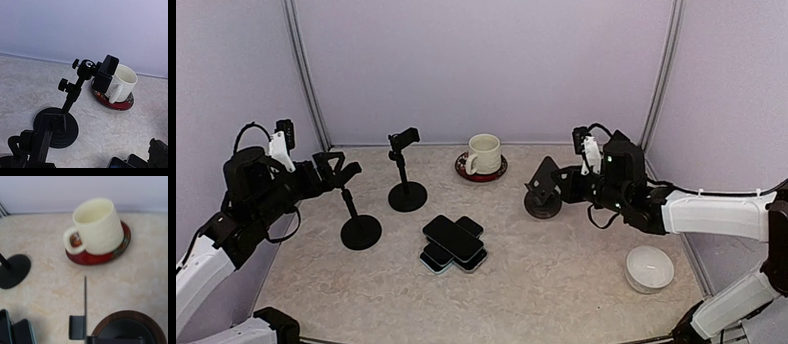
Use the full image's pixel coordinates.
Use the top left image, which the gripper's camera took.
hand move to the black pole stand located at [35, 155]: 3.3 cm left, 5.0 cm down, 3.2 cm forward
